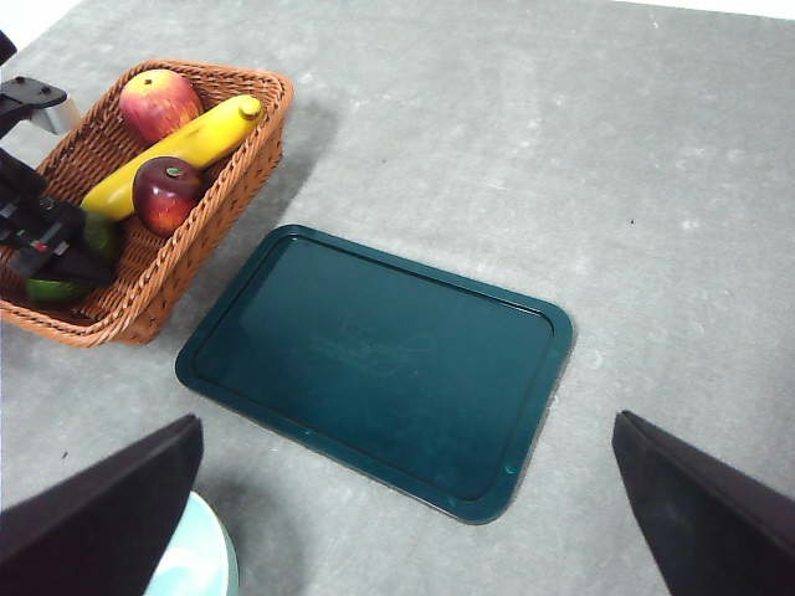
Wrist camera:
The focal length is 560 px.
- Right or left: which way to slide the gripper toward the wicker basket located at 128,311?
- left
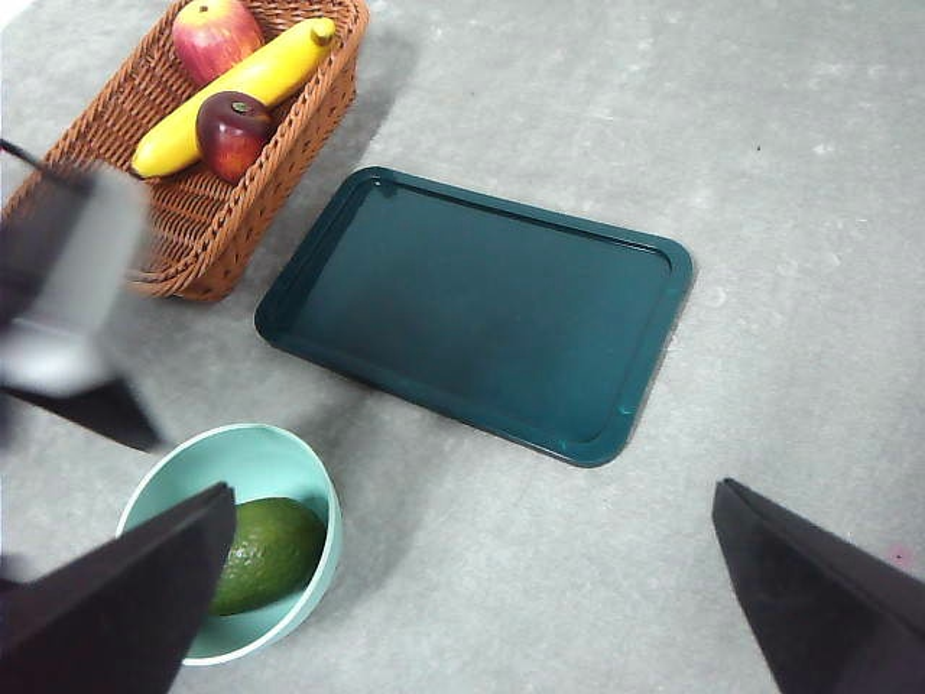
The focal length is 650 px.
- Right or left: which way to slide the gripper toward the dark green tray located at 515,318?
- right
